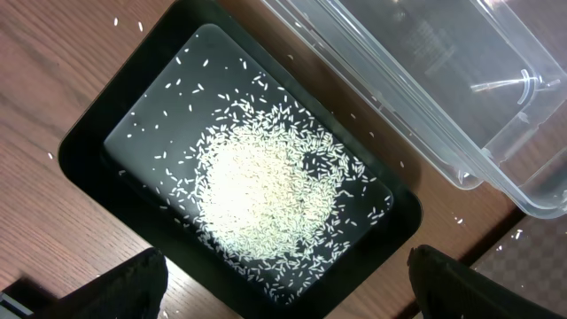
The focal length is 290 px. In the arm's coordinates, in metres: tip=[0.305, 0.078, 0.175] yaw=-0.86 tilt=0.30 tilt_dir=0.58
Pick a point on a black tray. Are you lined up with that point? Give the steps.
Black tray: pixel (84, 151)
Spot straight below the gripper: (276, 165)
Error right in the image ≈ -0.170 m
Error up in the image ≈ 0.013 m
Image right, in the arm's axes = (cos(yaw), sin(yaw)) = (cos(-0.86), sin(-0.86)) = (0.652, -0.758)
Image up, in the arm's axes = (-sin(yaw), cos(yaw)) = (0.758, 0.652)
Move = error right × image right + error up × image up = -0.170 × (0.652, -0.758) + 0.013 × (0.758, 0.652) = (-0.101, 0.137) m
Target = tip + move = (0.305, 0.078) + (-0.101, 0.137) = (0.204, 0.215) m
Distance to move = √((-0.101)² + 0.137²) = 0.170 m
Lined up (within 0.02 m)? 0.170 ≥ 0.02, so no
